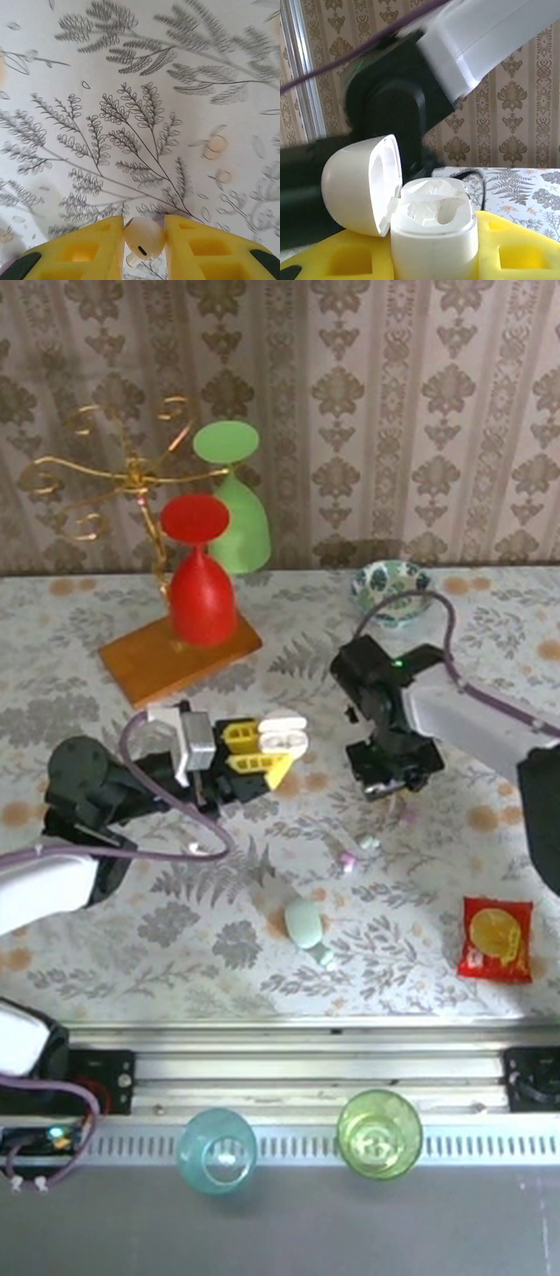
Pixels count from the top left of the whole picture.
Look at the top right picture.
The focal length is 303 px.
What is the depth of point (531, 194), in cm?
58.8
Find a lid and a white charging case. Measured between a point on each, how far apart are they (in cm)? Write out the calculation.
Lid: pixel (363, 184), depth ≈ 6.6 cm
White charging case: pixel (432, 232), depth ≈ 6.2 cm
Gap in the image plane ≈ 1.8 cm
Depth gap = 6.6 − 6.2 = 0.4 cm
Straight-line distance = √(gap in the image plane² + depth gap²) = √(1.8² + 0.4²) = 1.8 cm
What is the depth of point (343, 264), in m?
0.07
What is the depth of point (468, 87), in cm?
20.2
